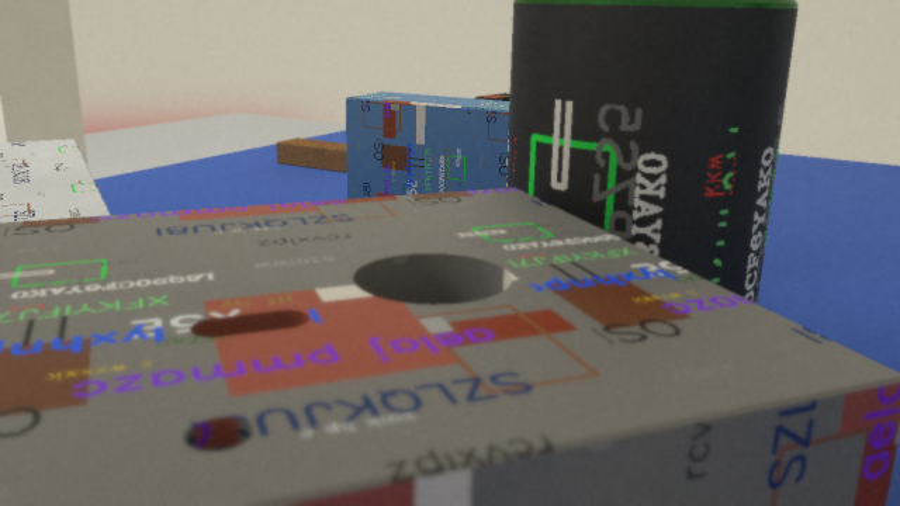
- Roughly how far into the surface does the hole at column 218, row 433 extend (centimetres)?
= 0.3
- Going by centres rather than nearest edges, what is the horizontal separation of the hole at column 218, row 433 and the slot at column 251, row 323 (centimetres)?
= 2.9
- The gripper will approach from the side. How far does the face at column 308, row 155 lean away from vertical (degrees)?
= 0
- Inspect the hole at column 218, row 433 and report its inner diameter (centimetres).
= 0.7
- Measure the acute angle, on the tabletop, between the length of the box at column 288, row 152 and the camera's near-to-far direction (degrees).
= 62
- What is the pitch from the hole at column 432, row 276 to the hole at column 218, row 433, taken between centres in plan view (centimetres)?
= 5.3
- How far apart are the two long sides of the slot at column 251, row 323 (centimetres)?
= 0.7
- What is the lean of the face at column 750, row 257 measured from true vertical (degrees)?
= 0
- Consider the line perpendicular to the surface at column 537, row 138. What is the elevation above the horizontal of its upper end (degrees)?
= 0
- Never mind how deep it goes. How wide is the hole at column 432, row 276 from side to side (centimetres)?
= 2.5
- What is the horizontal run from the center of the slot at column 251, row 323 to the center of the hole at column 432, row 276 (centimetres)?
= 3.1
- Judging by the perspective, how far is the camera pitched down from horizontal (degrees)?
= 17
